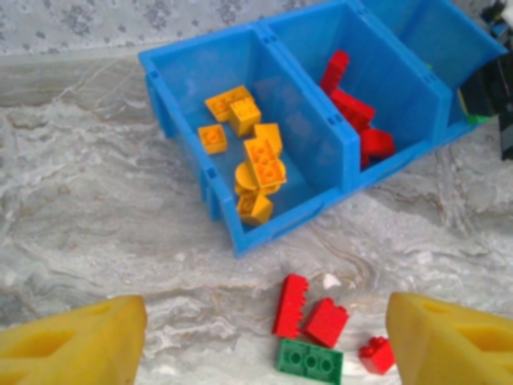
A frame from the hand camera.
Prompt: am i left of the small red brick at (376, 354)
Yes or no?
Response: Yes

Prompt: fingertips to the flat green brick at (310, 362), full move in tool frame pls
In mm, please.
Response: 48 to the right / 223 down / 146 forward

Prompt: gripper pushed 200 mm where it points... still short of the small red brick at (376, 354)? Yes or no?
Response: No

